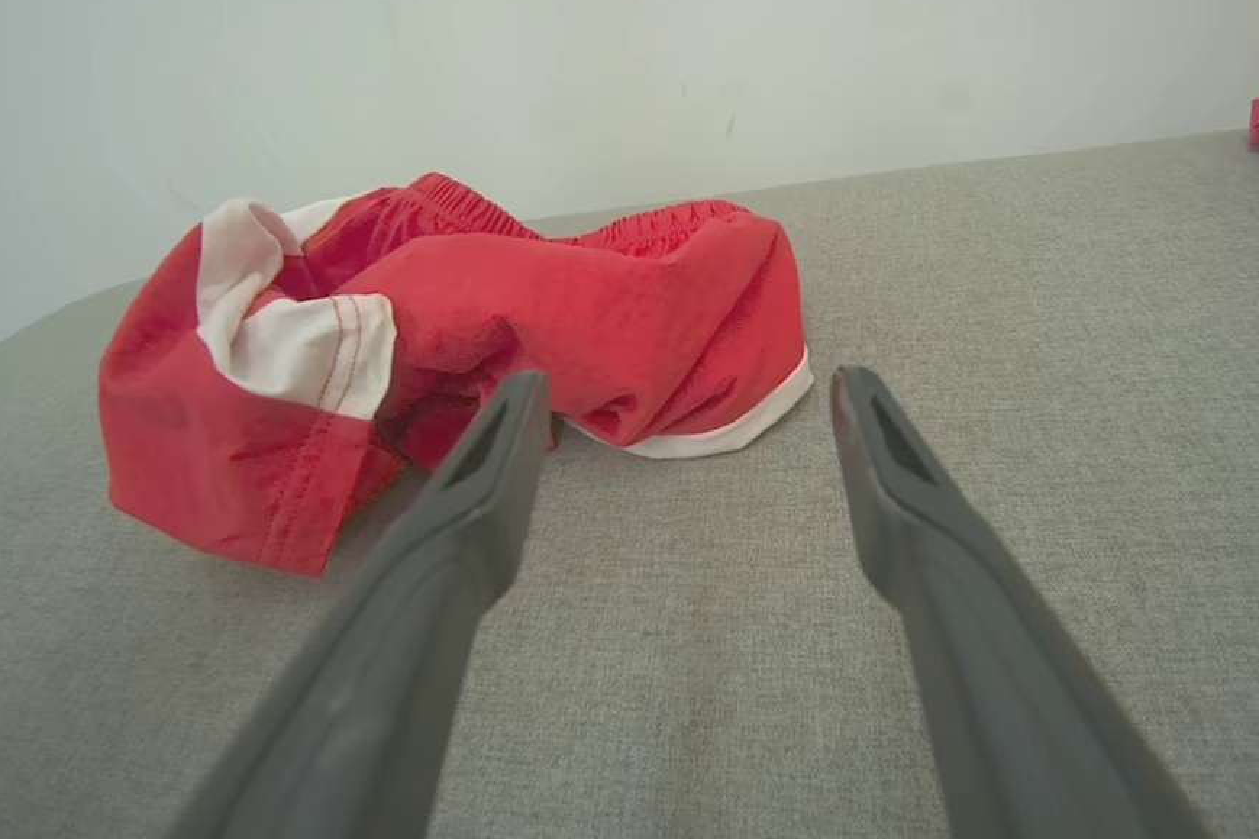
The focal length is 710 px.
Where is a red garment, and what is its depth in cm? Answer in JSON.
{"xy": [331, 326], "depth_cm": 19.9}
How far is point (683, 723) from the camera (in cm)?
17.0
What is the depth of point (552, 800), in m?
0.162
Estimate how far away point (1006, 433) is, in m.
0.222
